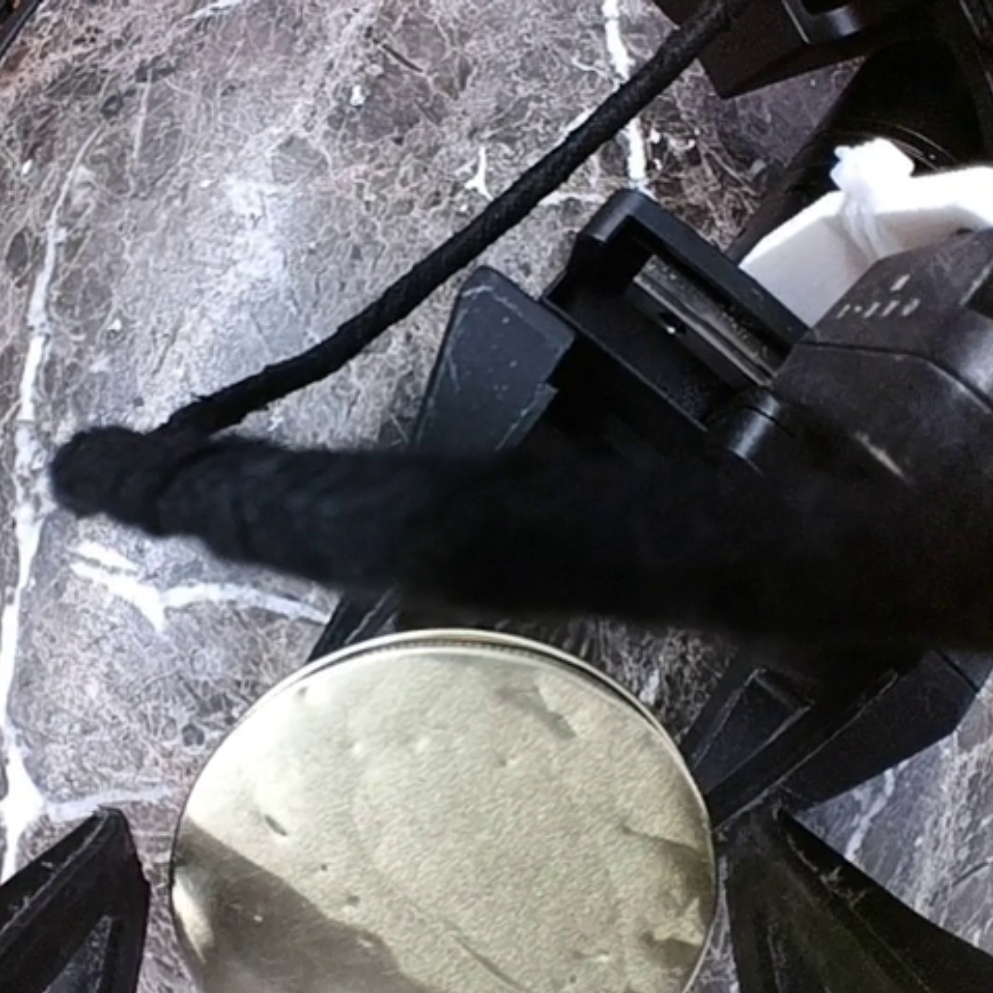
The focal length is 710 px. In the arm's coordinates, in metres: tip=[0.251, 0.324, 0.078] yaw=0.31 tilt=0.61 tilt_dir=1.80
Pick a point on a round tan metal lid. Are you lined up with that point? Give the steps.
Round tan metal lid: at (446, 813)
Spot straight below the gripper: (436, 859)
Gap right in the picture: about 0.001 m
Gap up in the picture: about 0.008 m
Picture right, in the arm's axes = (cos(yaw), sin(yaw)) = (cos(0.31), sin(0.31)) = (0.952, 0.305)
Picture up, in the arm's axes = (-sin(yaw), cos(yaw)) = (-0.305, 0.952)
Move = gap right * picture right + gap up * picture up = 0.001 * (0.952, 0.305) + 0.008 * (-0.305, 0.952) = (-0.001, 0.008) m
Target = tip + move = (0.251, 0.324) + (-0.001, 0.008) = (0.250, 0.332) m
Distance to move = sqrt((-0.001)^2 + 0.008^2) = 0.008 m
Lined up (within 0.02 m)? 0.008 < 0.02, so yes
